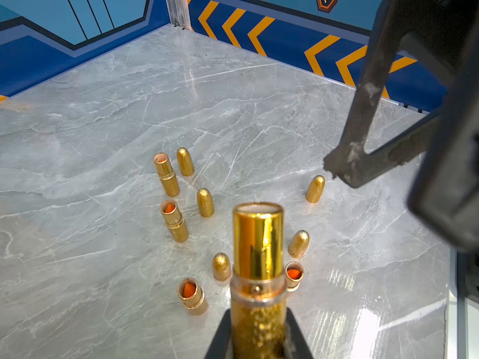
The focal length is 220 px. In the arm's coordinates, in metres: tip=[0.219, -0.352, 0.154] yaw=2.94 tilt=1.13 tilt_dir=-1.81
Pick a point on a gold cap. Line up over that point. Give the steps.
Gold cap: at (258, 217)
Spot straight below the gripper: (259, 318)
Error right in the image ~ -0.004 m
Error up in the image ~ 0.016 m
Image right, in the arm's axes = (cos(yaw), sin(yaw)) = (cos(2.94), sin(2.94)) = (-0.980, 0.200)
Image up, in the arm's axes = (-sin(yaw), cos(yaw)) = (-0.200, -0.980)
Move = error right * image right + error up * image up = -0.004 * (-0.980, 0.200) + 0.016 * (-0.200, -0.980) = (0.001, -0.016) m
Target = tip + move = (0.219, -0.352) + (0.001, -0.016) = (0.220, -0.368) m
Length of the move = sqrt(0.001**2 + (-0.016)**2) = 0.016 m
Already lined up (within 0.02 m)? 0.016 < 0.02, so yes
